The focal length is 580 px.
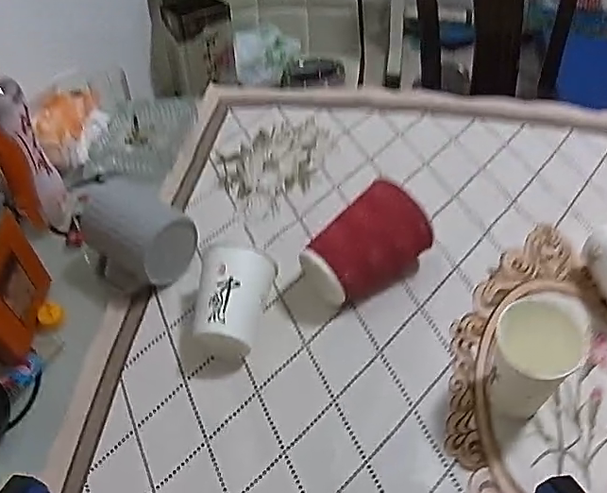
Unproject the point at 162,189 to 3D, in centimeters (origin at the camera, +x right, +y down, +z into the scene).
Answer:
(-17.7, -7.4, 72.0)

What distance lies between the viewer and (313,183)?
27.69 inches

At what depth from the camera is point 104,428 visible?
1.647 ft

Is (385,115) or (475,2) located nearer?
(385,115)

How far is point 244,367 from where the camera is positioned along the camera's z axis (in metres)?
0.537

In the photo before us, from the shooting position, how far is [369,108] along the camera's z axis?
800mm

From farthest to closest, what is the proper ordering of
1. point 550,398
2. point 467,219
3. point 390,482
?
point 467,219
point 550,398
point 390,482

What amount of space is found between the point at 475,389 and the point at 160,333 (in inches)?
12.34

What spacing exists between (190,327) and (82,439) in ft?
0.514

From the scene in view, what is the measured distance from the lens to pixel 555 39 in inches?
52.07

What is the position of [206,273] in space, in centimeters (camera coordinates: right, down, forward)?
(-9.1, 2.5, 54.1)

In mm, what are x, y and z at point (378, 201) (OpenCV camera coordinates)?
(72, -44, 556)

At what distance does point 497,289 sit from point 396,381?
0.151 metres

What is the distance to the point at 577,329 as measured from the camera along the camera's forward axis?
1.400 ft

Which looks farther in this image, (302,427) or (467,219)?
(467,219)

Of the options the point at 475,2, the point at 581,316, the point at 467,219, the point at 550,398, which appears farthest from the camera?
the point at 475,2

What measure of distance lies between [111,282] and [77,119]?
304 mm

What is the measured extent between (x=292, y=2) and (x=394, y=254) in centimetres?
113.0

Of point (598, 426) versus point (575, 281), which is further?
point (575, 281)

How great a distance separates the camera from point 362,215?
553 millimetres

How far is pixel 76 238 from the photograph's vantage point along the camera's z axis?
0.674m

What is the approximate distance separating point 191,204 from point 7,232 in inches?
9.05

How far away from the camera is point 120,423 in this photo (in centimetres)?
50.5
